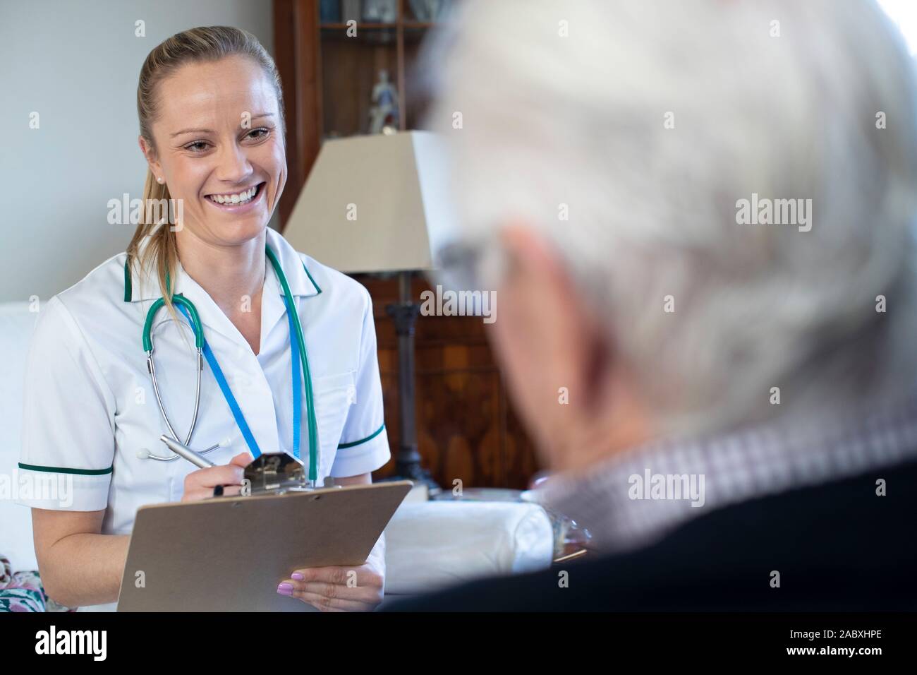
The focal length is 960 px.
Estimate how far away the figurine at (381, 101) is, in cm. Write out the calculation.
Edge pixels: (385, 68), (383, 133)
True span ≈ 16.8 cm
Span in the image = √((385 - 383)² + (133 - 68)²) = 65 px
Depth = focal length · true span / span in the image = 960 · 16.8 / 65 = 248.1 cm
